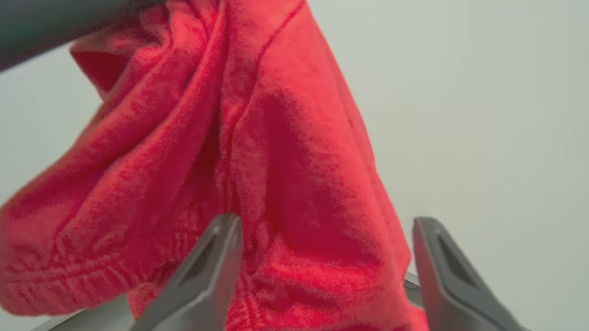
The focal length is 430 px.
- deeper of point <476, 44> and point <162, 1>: point <476, 44>
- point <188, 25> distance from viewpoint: 4.5 in
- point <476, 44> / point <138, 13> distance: 22.8 in
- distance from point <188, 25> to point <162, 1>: 0.3 in
